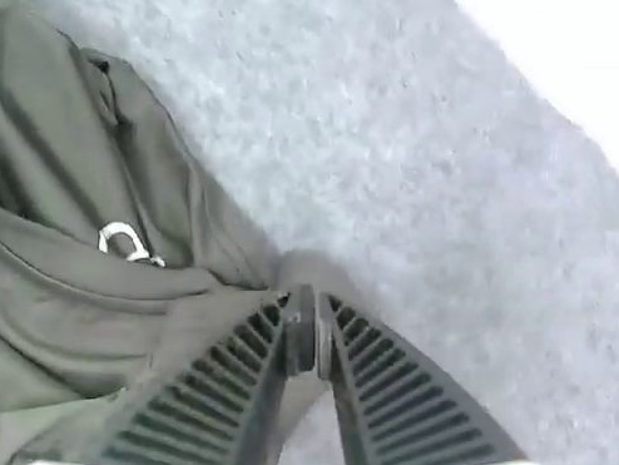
In the real scene, point (347,231) and point (271,82) are separated by 9 centimeters, point to point.
In the real scene, point (540,312) and point (442,360) are separated by 8 centimeters, point to point.
In the real scene, point (11,292) and point (222,376) are separated by 19 centimeters, point to point.
